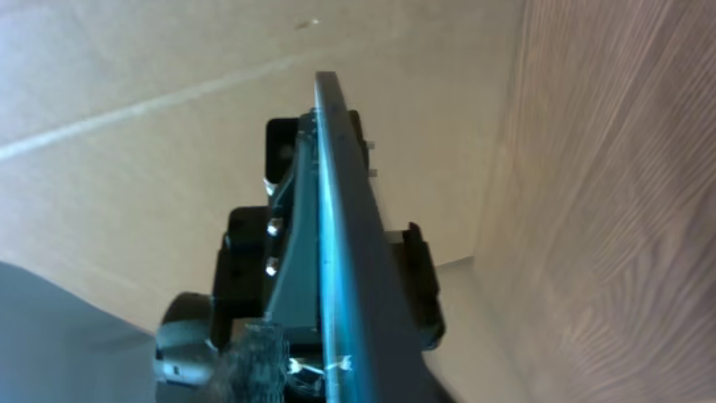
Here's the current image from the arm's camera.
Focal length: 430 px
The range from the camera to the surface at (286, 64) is 17.6 inches.
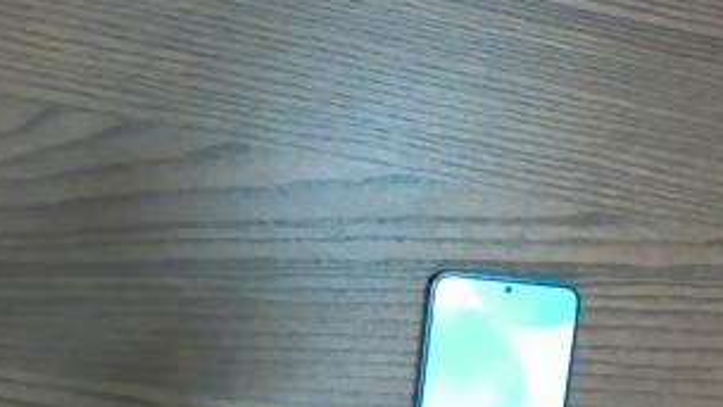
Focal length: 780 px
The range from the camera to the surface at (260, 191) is 14.2 inches.
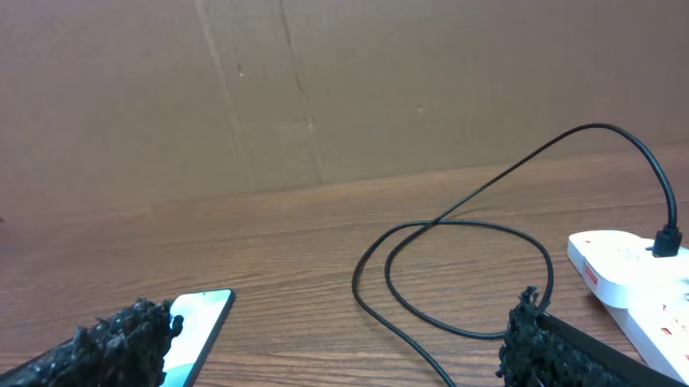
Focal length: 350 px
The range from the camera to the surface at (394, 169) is 24.9 inches.
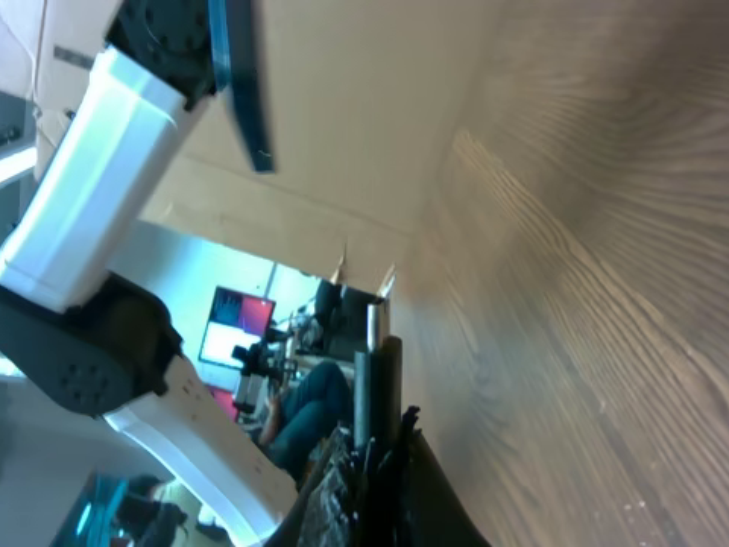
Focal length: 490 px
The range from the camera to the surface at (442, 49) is 32.3 inches.
